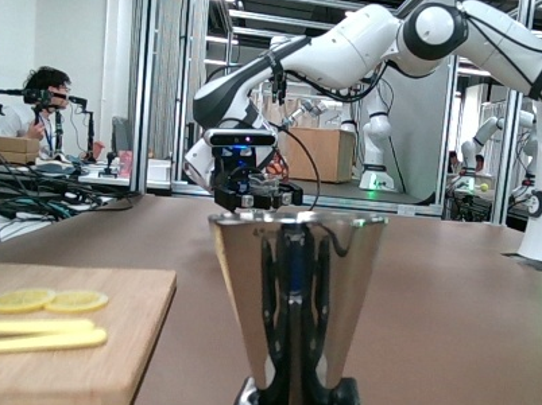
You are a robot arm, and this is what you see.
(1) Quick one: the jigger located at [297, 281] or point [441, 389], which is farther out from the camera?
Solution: point [441, 389]
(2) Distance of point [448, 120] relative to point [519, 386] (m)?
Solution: 2.039
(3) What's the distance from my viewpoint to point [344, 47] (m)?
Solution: 0.954
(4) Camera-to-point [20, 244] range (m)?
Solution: 0.837
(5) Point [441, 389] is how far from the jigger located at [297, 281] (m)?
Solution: 0.350
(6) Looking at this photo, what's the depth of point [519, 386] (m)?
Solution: 0.420
